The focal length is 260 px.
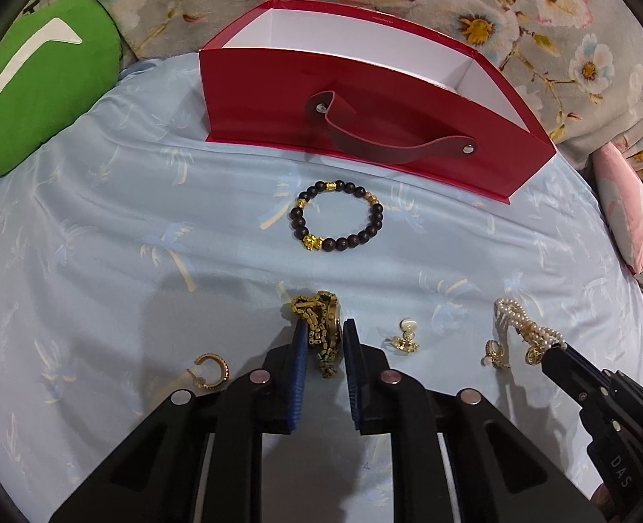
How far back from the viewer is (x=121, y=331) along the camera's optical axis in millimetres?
108

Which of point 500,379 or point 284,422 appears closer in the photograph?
point 284,422

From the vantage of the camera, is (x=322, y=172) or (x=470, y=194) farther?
(x=470, y=194)

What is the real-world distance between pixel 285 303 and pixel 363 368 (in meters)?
0.065

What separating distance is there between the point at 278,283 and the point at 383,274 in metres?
0.064

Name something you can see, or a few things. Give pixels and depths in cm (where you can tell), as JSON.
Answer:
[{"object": "bed sheet", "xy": [112, 237], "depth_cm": 13.5}, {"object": "dark bead bracelet", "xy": [337, 215]}, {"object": "red box", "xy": [368, 122], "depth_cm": 18.2}, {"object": "gold watch", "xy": [321, 331], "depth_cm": 12.2}, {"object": "cream-stone earring", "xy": [404, 342], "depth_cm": 13.6}, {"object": "gold hoop earring", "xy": [212, 372]}]

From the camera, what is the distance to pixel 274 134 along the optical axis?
0.658ft

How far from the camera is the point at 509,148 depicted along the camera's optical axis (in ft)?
0.582

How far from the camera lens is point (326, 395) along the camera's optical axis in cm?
11.4

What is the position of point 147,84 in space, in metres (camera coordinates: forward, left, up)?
(0.229, 0.232, 0.232)

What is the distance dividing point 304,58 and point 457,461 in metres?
0.215

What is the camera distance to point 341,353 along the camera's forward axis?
0.405 feet

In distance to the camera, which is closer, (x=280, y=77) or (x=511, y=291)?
(x=280, y=77)

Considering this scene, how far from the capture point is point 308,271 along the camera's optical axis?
150 millimetres

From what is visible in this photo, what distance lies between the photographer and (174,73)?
0.229 meters

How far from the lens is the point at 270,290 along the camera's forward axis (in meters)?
0.139

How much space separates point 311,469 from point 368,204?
0.173m

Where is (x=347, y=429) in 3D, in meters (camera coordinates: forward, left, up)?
(0.106, -0.012, -0.080)
